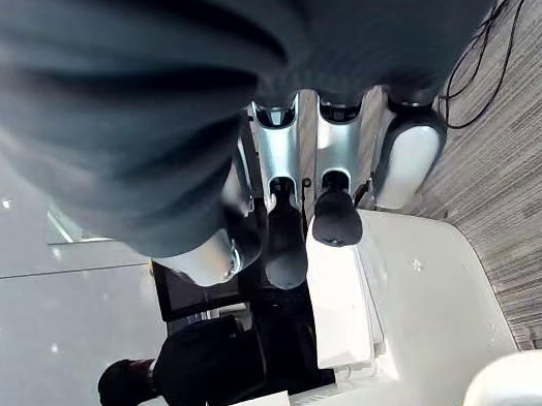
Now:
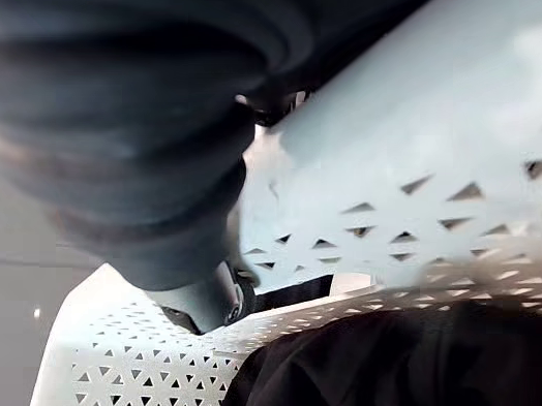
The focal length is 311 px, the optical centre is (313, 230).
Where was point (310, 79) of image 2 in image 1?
moved
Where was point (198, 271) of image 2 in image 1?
on the gripper
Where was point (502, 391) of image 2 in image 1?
out of view
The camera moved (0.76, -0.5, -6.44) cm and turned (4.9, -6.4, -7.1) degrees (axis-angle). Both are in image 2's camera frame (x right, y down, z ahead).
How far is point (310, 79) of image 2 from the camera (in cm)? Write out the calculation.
In image 1: it moved, so can't triangulate
Depth by eye ≈ 6.2 cm
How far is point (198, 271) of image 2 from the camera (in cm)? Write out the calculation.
In image 1: it moves with the camera, so can't triangulate
Depth by eye ≈ 7.7 cm
